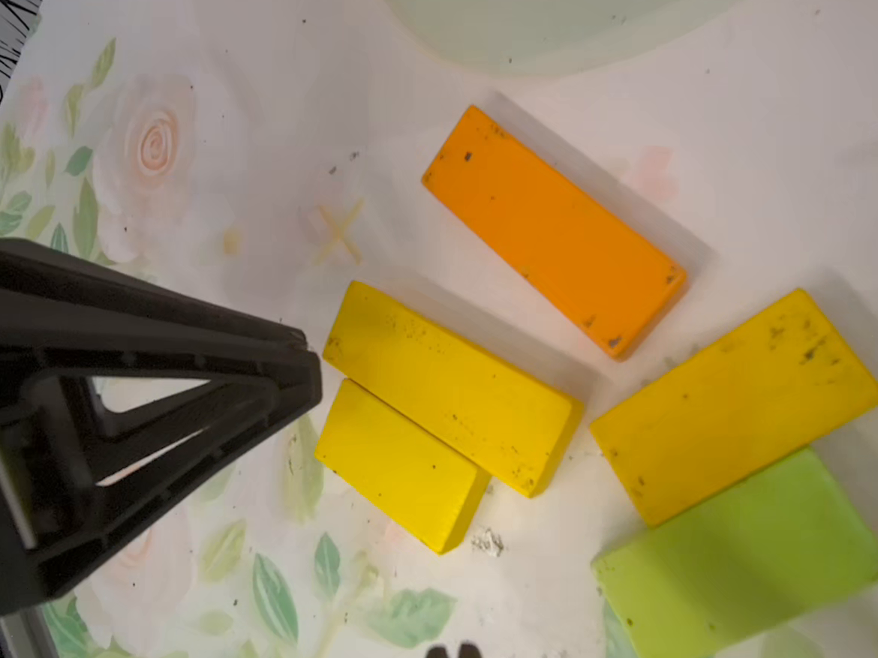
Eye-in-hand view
Q1. Teleop here, how wide is the bright yellow block at (396, 463) so I can set the jaws (cm)? Number only.
A1. 3.0

Q2. Camera-wise, the green block at (771, 551) or the bright yellow block at (396, 463), which is closer?
A2. green block

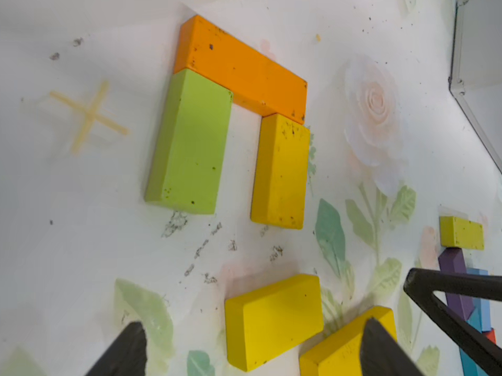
Q3. Camera-wise, the green block at (182, 187) or the orange block at (270, 90), which is closer?
A3. green block

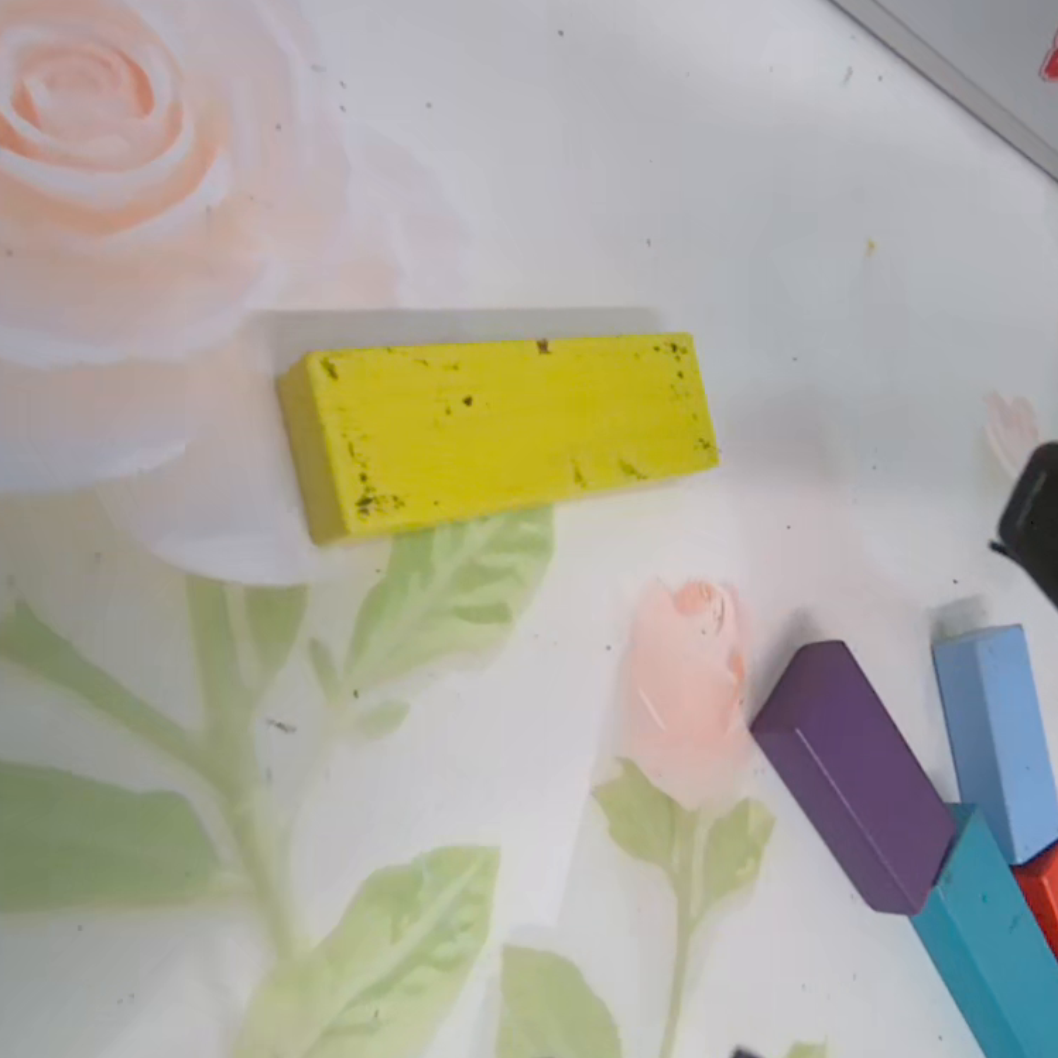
Q4. Camera-wise, the purple block at (828, 735) or the long yellow block at (432, 435), which is closer?
A4. long yellow block

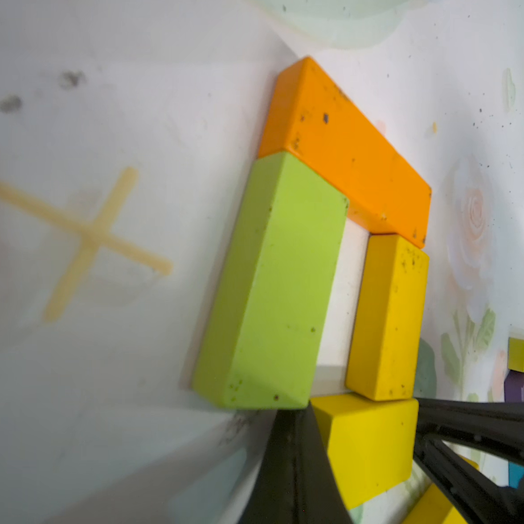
Q5. Camera-wise, the purple block at (517, 387) or the bright yellow block at (365, 430), which is closer?
A5. bright yellow block

